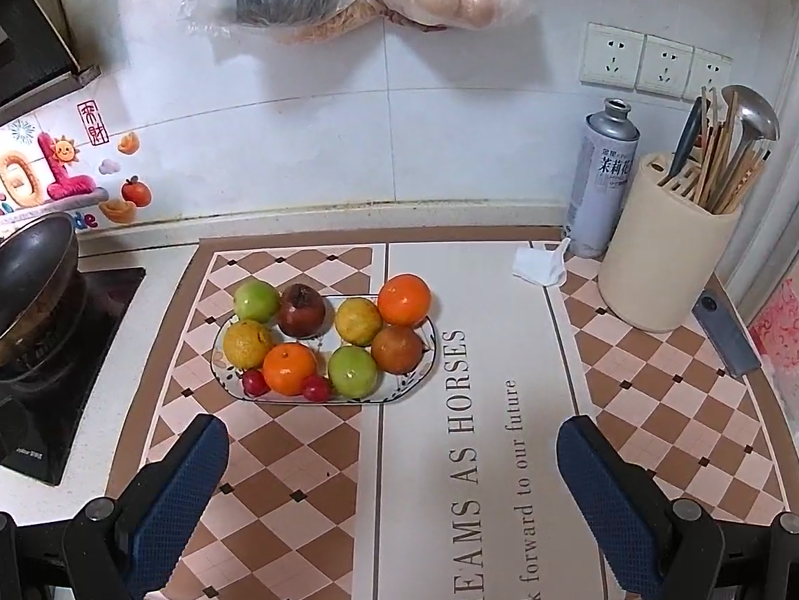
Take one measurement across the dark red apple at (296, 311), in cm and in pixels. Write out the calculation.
Real size ~ 5.6 cm
Endpoints: (279, 311), (326, 311)
Size in the image = 326 - 279 = 47 px
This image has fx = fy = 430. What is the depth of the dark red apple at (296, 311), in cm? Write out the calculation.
Depth = focal length * real size / size in the image = 430 * 5.6 / 47 = 51.2 cm
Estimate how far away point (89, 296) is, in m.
0.623
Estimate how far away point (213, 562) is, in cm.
35.2
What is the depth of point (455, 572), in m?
0.344
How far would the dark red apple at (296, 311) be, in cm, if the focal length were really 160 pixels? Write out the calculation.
Depth = focal length * real size / size in the image = 160 * 5.6 / 47 = 19.1 cm
